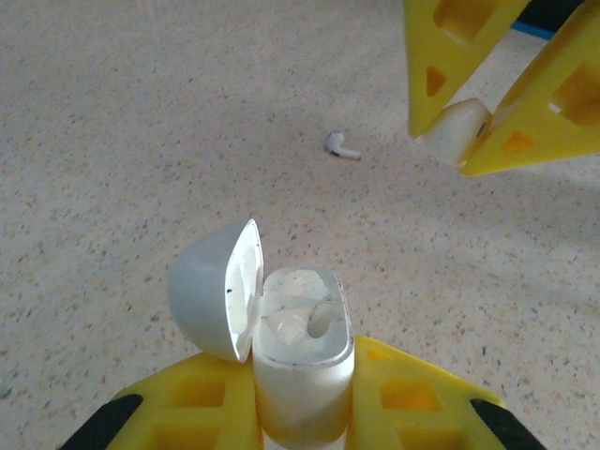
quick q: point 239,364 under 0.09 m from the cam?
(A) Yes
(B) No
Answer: A
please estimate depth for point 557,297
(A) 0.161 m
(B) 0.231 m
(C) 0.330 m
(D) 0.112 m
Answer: B
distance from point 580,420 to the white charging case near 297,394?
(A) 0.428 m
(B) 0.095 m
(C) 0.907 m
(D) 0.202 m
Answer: D
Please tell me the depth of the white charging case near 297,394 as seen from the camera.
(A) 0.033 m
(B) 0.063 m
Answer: B
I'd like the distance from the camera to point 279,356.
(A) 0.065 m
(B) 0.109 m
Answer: A
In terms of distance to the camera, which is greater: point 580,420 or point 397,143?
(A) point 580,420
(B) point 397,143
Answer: B
